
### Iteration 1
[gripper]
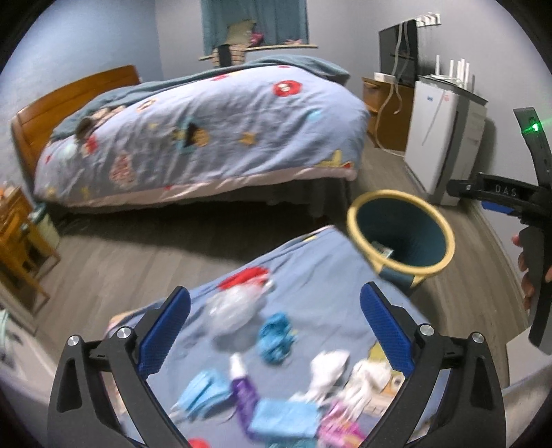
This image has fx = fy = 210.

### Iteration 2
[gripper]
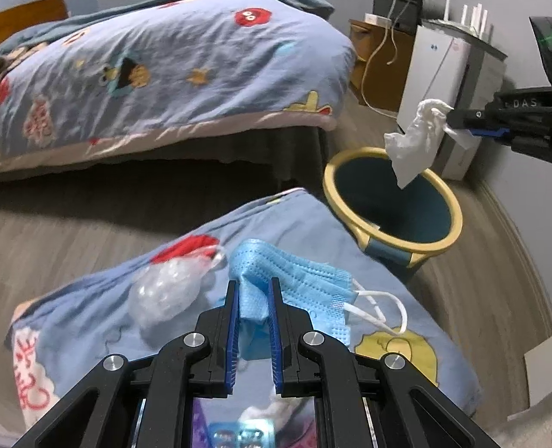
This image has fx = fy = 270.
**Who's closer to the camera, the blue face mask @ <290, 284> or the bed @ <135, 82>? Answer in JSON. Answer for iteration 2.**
{"estimate": "blue face mask"}

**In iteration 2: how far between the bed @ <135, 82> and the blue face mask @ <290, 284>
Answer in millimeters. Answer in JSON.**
{"estimate_mm": 581}

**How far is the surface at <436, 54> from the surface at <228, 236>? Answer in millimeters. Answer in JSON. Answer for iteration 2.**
{"estimate_mm": 1010}

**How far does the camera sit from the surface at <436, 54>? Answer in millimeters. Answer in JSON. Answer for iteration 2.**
{"estimate_mm": 707}

